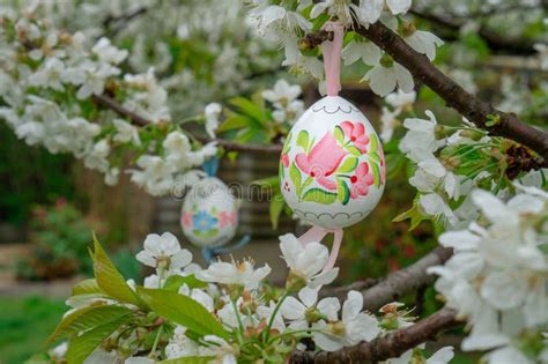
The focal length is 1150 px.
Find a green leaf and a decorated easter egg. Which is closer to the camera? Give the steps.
Green leaf: at (183, 311), depth ≈ 51.4 cm
Decorated easter egg: at (332, 165), depth ≈ 57.2 cm
Depths: 51.4 < 57.2
Answer: green leaf
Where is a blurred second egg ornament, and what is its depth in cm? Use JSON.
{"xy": [209, 214], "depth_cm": 89.0}
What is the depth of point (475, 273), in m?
0.444
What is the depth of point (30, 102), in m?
0.890
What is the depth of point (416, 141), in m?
0.573
